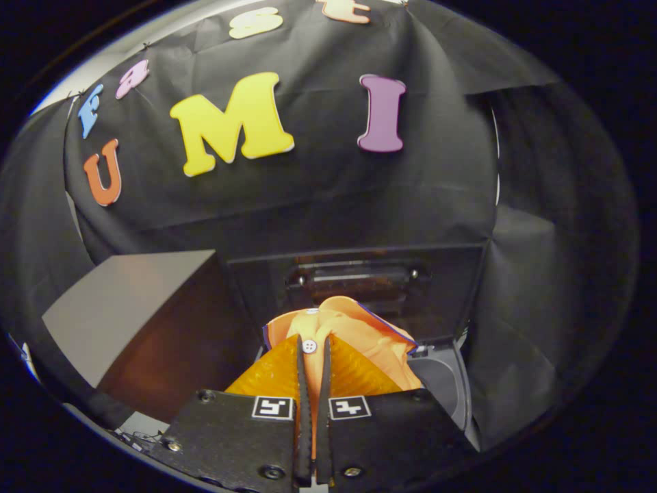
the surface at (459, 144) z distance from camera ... 49.3 cm
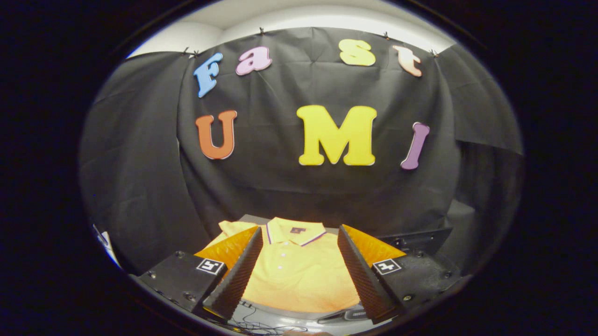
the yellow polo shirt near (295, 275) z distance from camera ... 22.5 cm
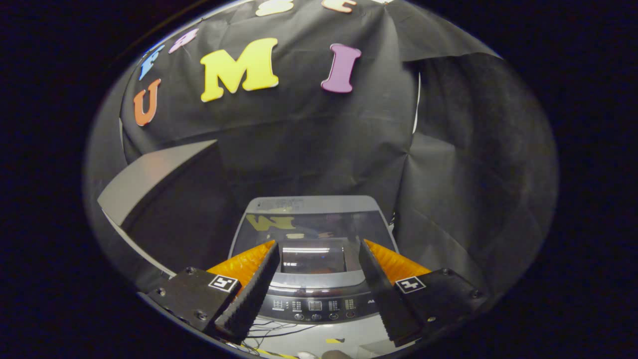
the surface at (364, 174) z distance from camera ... 75.9 cm
